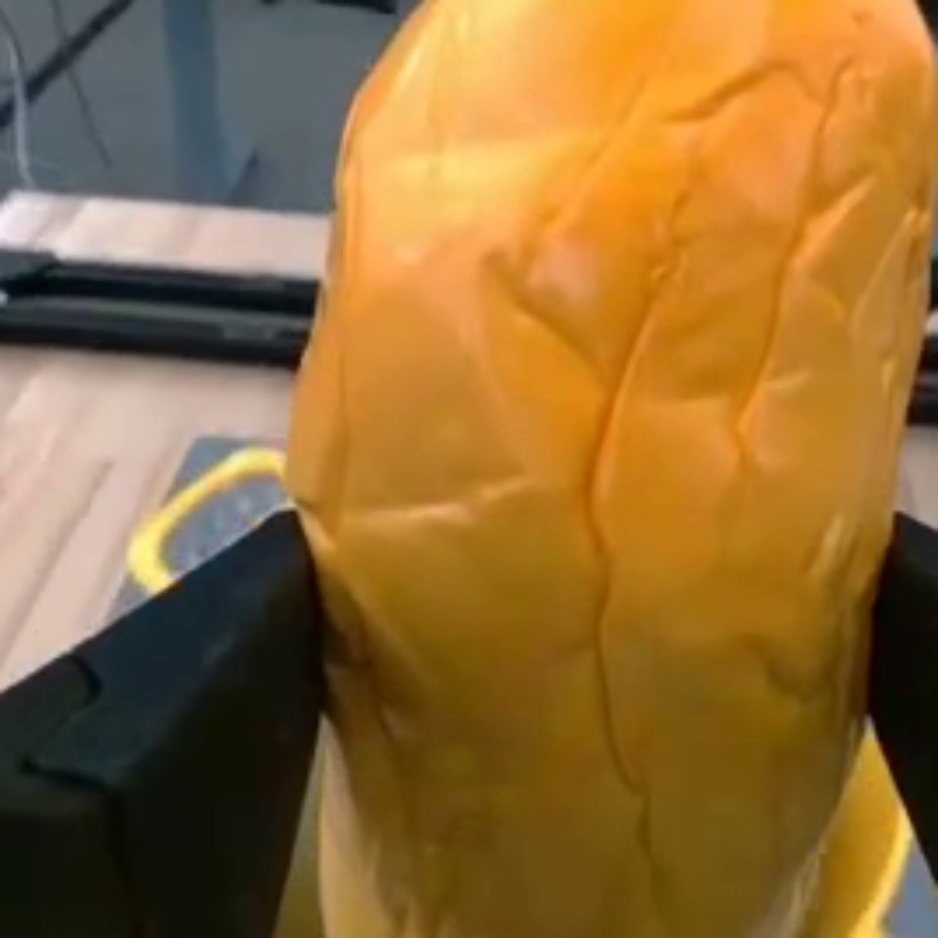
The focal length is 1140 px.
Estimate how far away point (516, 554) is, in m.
0.084
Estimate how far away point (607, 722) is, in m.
0.087
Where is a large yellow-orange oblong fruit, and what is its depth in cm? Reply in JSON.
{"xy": [610, 362], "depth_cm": 8.3}
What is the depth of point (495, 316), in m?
0.083
